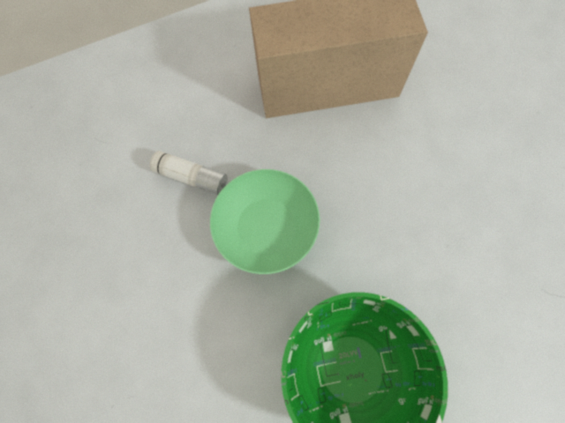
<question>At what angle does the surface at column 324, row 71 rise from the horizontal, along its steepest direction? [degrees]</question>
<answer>90</answer>
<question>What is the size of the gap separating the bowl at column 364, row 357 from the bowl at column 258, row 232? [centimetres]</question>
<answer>3.9</answer>
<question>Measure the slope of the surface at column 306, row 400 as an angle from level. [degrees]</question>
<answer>53</answer>
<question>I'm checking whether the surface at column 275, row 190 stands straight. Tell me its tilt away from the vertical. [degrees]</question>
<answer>50</answer>
